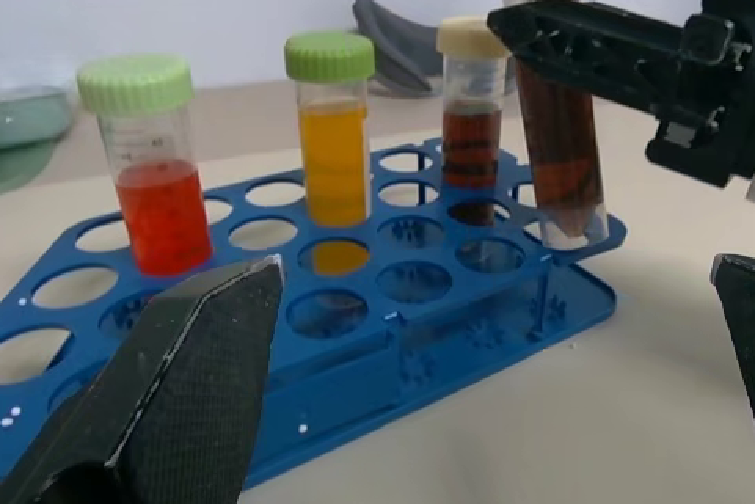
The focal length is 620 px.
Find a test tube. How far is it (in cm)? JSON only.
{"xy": [137, 94], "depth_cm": 19.2}
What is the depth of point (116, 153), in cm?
20.3
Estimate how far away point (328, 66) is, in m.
0.227
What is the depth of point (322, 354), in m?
0.194
